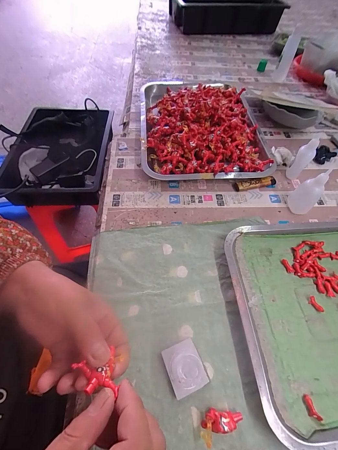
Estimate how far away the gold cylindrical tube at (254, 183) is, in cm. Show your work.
Opposite edges: (233, 187), (276, 180)
True size ≈ 8.2 cm
Apparent size = √((276 - 233)² + (187 - 180)²) = 44 px
Focal length ≈ 210 px
Distance = focal length × true size / apparent size = 210 × 8.2 / 44 = 39.1 cm
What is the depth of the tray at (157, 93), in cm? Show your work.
Opposite edges: (140, 162), (276, 163)
True size ≈ 30.3 cm
Apparent size = √((276 - 140)² + (163 - 162)²) = 136 px
Distance = focal length × true size / apparent size = 210 × 30.3 / 136 = 46.8 cm
